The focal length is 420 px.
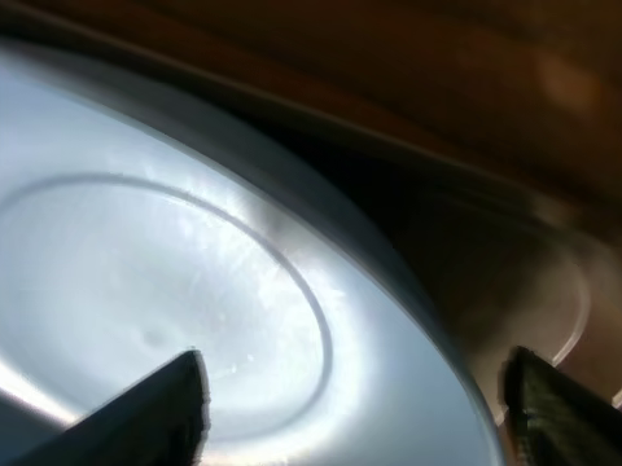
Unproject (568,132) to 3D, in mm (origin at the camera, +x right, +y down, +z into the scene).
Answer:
(58, -23, 89)

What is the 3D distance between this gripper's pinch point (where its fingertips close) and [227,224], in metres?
0.047

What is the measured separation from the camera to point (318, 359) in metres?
0.125

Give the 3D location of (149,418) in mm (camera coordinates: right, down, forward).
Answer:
(-27, 32, 74)

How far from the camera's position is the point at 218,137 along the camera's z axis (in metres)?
0.079

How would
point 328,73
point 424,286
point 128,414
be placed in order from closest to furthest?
point 128,414
point 328,73
point 424,286

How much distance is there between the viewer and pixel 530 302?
0.372ft

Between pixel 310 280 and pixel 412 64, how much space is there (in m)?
0.056

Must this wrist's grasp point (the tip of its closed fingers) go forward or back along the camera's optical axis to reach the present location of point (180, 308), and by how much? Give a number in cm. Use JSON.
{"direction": "forward", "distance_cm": 3.0}

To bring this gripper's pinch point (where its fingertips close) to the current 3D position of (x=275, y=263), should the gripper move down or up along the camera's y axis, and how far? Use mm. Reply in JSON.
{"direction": "up", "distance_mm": 27}

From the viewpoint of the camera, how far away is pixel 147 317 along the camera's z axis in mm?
130

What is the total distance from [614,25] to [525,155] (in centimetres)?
3.0

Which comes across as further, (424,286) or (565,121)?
(424,286)

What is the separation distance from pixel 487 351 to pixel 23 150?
0.134 metres

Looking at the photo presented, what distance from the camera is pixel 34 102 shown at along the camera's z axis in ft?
0.302

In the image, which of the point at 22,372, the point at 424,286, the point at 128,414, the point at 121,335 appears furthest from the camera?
the point at 22,372

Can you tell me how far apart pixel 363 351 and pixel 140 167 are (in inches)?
2.90

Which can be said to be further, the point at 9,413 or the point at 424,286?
the point at 9,413

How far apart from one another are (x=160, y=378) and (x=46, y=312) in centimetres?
7.6

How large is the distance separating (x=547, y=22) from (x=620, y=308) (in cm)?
8.0

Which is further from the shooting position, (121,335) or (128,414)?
(121,335)

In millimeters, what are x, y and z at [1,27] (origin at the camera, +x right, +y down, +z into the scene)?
(-68, -45, 98)

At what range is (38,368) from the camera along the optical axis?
0.513 ft

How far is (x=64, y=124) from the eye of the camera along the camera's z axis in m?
0.095

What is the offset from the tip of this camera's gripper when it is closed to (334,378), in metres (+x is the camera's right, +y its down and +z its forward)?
(-0.001, 0.010, 0.033)

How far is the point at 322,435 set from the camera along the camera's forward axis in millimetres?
144

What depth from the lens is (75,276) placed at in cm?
12.5
